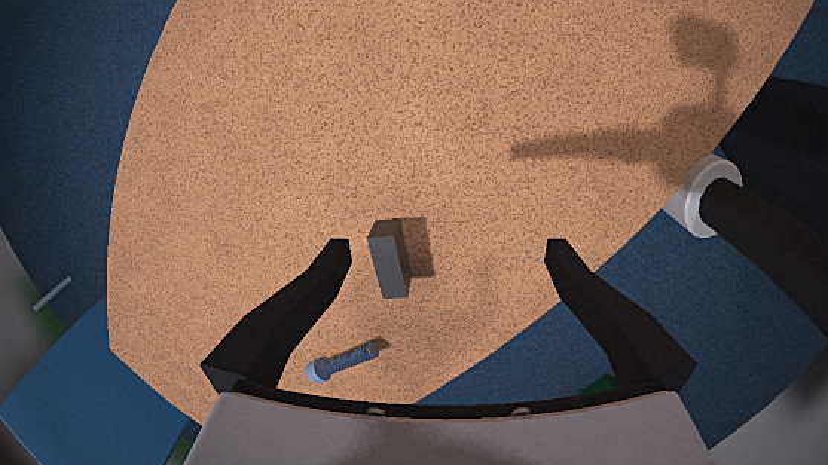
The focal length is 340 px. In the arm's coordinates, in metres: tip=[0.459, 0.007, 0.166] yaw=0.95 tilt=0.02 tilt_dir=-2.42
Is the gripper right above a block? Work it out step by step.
Block: pixel (390, 257)
Where the gripper would land: (451, 164)
Error right in the picture ~ -0.053 m
Error up in the picture ~ -0.074 m
Picture right, in the arm's axes = (cos(yaw), sin(yaw)) = (cos(0.95), sin(0.95)) = (0.582, 0.813)
Picture up, in the arm's axes = (-sin(yaw), cos(yaw)) = (-0.813, 0.582)
Move = error right * picture right + error up * picture up = -0.053 * (0.582, 0.813) + (-0.074) * (-0.813, 0.582) = (0.029, -0.086) m
New position = tip + move = (0.459, 0.007) + (0.029, -0.086) = (0.488, -0.079) m
Length of the move = sqrt(0.029**2 + (-0.086)**2) = 0.091 m
Lined up (within 0.02 m)? 0.091 >= 0.02, so no
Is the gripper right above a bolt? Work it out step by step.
Bolt: pixel (344, 361)
Where the gripper would land: (451, 164)
Error right in the picture ~ -0.129 m
Error up in the picture ~ -0.236 m
Picture right, in the arm's axes = (cos(yaw), sin(yaw)) = (cos(0.95), sin(0.95)) = (0.582, 0.813)
Picture up, in the arm's axes = (-sin(yaw), cos(yaw)) = (-0.813, 0.582)
Move = error right * picture right + error up * picture up = -0.129 * (0.582, 0.813) + (-0.236) * (-0.813, 0.582) = (0.117, -0.242) m
New position = tip + move = (0.459, 0.007) + (0.117, -0.242) = (0.576, -0.235) m
Length of the move = sqrt(0.117**2 + (-0.242)**2) = 0.269 m
Lined up (within 0.02 m)? 0.269 >= 0.02, so no
